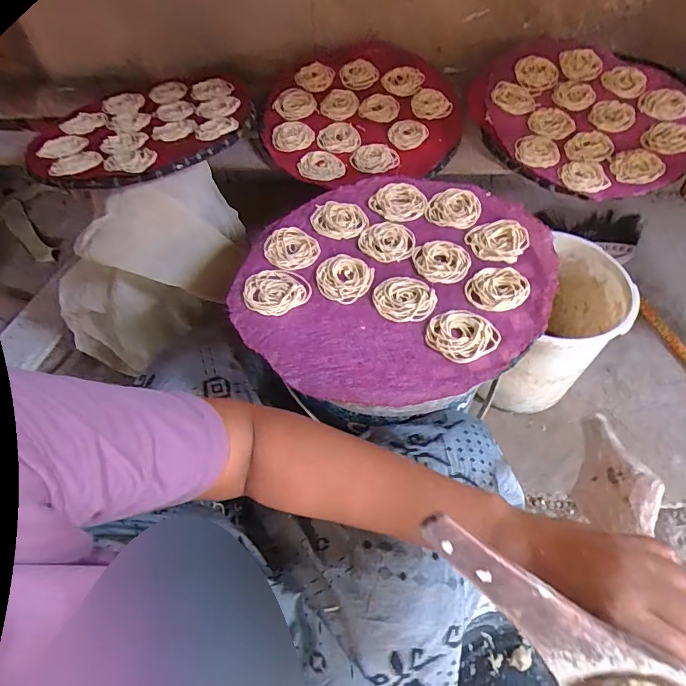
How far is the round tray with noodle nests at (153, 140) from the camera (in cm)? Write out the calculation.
Edge pixels: (26, 165), (252, 105)
Real size ≈ 36.6 cm
Size in pixels = sqrt((252 - 26)^2 + (165 - 105)^2) = 234 px
Focal length ≈ 460 px
Distance from the camera = focal length * real size / size in pixels = 460 * 36.6 / 234 = 71.9 cm
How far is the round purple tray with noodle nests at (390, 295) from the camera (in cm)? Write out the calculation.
Edge pixels: (228, 295), (555, 295)
Real size ≈ 39.0 cm
Size in pixels = 555 - 228 = 327 px
Distance from the camera = focal length * real size / size in pixels = 460 * 39.0 / 327 = 54.9 cm
